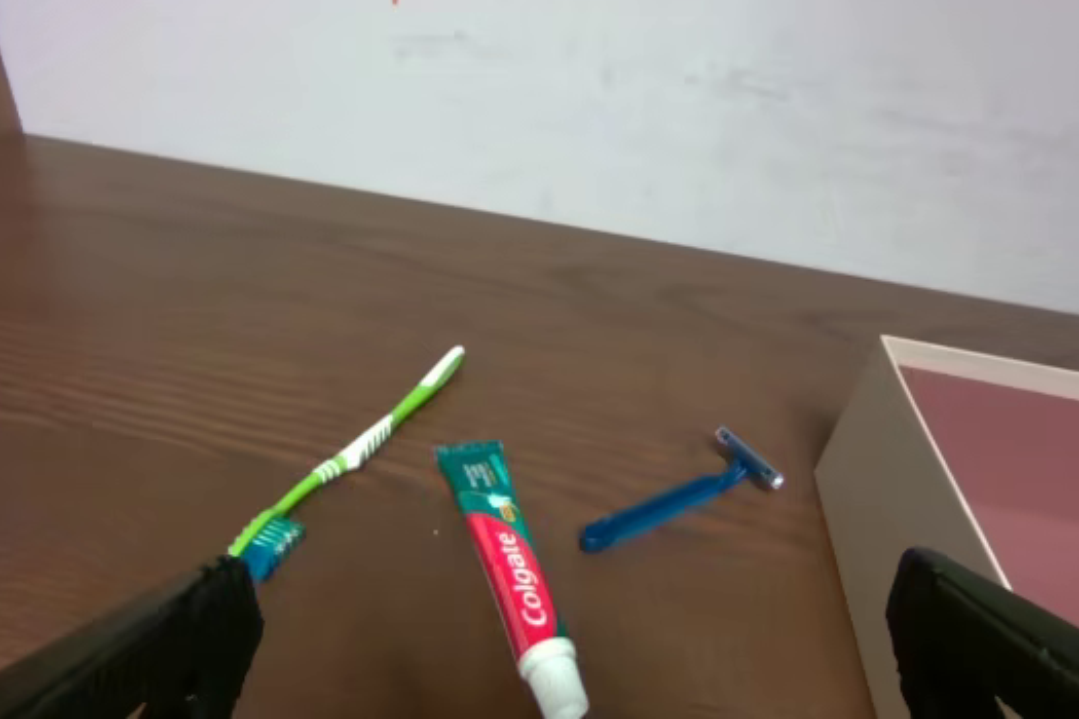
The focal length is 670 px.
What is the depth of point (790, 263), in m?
0.610
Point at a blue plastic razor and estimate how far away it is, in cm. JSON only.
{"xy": [642, 516], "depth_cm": 31.8}
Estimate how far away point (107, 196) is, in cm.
53.3
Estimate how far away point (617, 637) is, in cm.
27.0
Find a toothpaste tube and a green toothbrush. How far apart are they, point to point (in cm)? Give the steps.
Toothpaste tube: at (473, 463), depth ≈ 32.4 cm
Green toothbrush: at (268, 541), depth ≈ 27.4 cm
Gap in the image plane ≈ 8.2 cm
Depth gap = 32.4 - 27.4 = 5.0 cm
Distance = sqrt(gap in the image plane^2 + depth gap^2) = sqrt(8.2^2 + 5.0^2) = 9.6 cm
